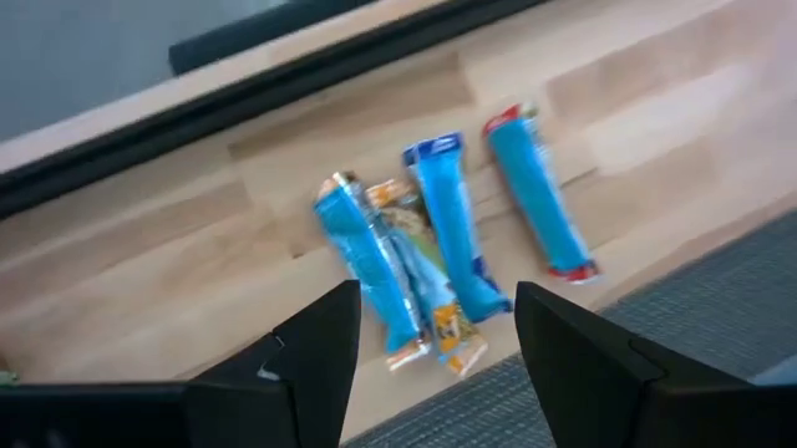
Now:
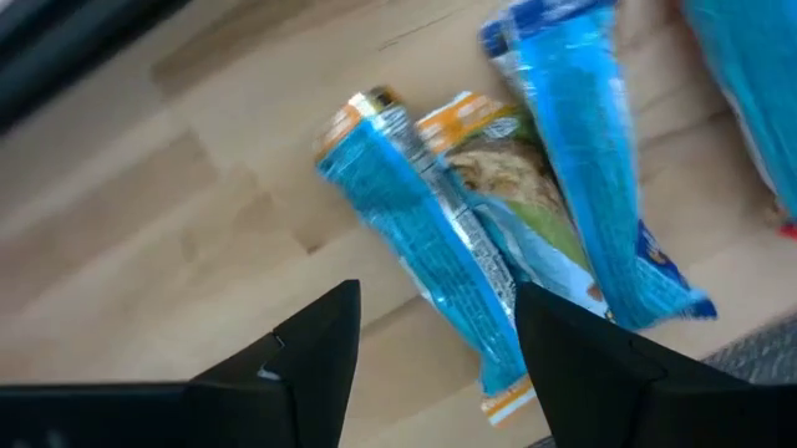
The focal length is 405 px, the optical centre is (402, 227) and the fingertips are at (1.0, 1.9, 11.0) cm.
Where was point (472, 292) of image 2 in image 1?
[387, 285]
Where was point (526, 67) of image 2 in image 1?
[422, 172]
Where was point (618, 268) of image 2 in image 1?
[464, 279]
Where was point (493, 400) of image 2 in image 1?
[395, 356]
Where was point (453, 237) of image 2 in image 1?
[379, 252]
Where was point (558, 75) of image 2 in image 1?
[438, 179]
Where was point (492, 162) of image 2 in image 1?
[401, 214]
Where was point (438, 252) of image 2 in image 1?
[370, 260]
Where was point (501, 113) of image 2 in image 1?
[408, 192]
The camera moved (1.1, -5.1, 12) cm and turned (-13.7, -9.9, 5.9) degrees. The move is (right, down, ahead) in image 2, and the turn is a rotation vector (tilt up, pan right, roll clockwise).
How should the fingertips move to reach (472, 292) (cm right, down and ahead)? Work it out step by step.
In image 1: (387, 285)
Lens distortion: small
Corrected for the turn = (387, 285) rotated by (13.7, 9.9, -5.9) degrees = (458, 185)
Disparity in y = 185 - 292 = -107 px
Pixels from centre = 185 - 227 = -42 px
Depth = (focal length * move down - pixels from centre * move ahead) / disparity = (405 * (-5.1) - (-42) * 12) / (-107) = (-2065.5 - (-504)) / (-107) = -1561.5 / (-107) = 14.6 cm
Right of the camera = (x - centre x) * depth / focal length = (472 - 402) * 14.6 / 405 = 2.5 cm
Down from the camera = (y - centre y) * depth / focal length = (292 - 227) * 14.6 / 405 = 2.3 cm
From the fingertips = (right, down, depth) - fingertips = (2.5, 2.3, 14.6) - (1.0, 1.9, 11.0) = (1.5, 0.4, 3.6) cm
Between the fingers? no
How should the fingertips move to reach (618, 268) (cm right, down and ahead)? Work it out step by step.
In image 1: (464, 279)
Lens distortion: small
Corrected for the turn = (464, 279) rotated by (13.7, 9.9, -5.9) degrees = (539, 171)
Disparity in y = 171 - 268 = -97 px
Pixels from centre = 171 - 227 = -56 px
Depth = (focal length * move down - pixels from centre * move ahead) / disparity = (405 * (-5.1) - (-56) * 12) / (-97) = (-2065.5 - (-672)) / (-97) = -1393.5 / (-97) = 14.4 cm
Right of the camera = (x - centre x) * depth / focal length = (618 - 402) * 14.4 / 405 = 7.7 cm
Down from the camera = (y - centre y) * depth / focal length = (268 - 227) * 14.4 / 405 = 1.5 cm
From the fingertips = (right, down, depth) - fingertips = (7.7, 1.5, 14.4) - (1.0, 1.9, 11.0) = (6.7, -0.4, 3.4) cm
Between the fingers? no
